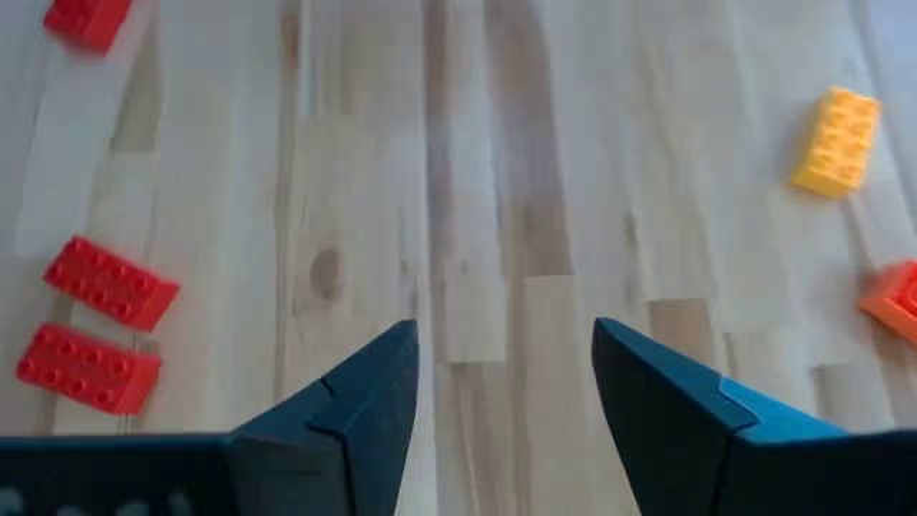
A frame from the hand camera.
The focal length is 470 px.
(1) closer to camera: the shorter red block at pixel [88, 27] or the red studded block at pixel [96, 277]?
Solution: the red studded block
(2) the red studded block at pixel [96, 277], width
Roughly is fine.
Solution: approximately 3 centimetres
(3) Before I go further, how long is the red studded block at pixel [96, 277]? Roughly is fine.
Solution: approximately 7 centimetres
